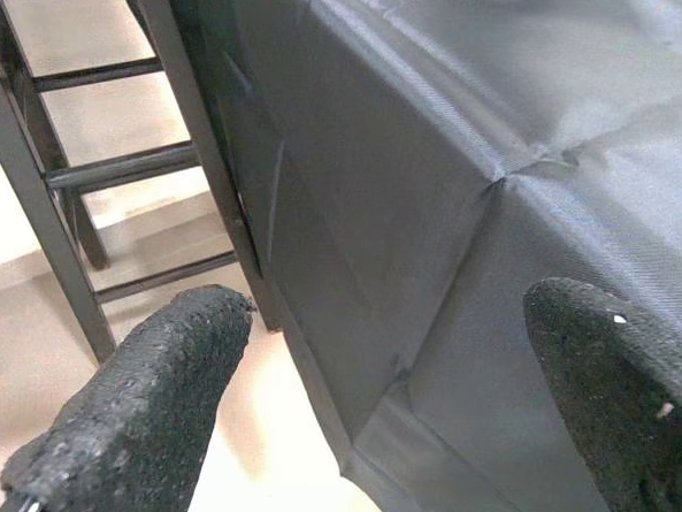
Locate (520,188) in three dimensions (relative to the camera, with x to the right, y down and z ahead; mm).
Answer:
(62, -23, 161)

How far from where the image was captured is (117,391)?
6.2 centimetres

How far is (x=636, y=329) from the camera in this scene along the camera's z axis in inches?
2.82

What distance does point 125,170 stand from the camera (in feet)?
2.074

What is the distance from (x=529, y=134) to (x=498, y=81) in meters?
0.031

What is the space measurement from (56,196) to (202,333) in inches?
23.78

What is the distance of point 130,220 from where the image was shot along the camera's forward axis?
3.256ft

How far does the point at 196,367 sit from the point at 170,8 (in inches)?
18.93

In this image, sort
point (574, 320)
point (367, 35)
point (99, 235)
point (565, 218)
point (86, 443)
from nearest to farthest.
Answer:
point (86, 443) < point (574, 320) < point (565, 218) < point (367, 35) < point (99, 235)

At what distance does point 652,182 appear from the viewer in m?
0.152

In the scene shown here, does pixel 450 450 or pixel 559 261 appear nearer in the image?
pixel 559 261

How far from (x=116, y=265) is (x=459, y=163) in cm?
89.4

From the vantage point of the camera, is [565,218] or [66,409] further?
[565,218]

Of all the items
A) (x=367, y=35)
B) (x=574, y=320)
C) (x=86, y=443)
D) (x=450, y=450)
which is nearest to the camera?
(x=86, y=443)

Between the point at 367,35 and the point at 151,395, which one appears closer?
the point at 151,395

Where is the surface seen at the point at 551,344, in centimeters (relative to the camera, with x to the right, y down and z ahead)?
(4.1, 1.7, 9.1)

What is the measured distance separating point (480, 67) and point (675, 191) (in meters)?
0.088

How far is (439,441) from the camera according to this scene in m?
0.297

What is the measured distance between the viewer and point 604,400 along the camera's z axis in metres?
0.074

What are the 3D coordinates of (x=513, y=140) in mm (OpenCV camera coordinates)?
(63, -42, 171)

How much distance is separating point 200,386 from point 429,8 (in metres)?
0.208

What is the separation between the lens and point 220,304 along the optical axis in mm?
90

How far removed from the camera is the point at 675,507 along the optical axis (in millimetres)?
61
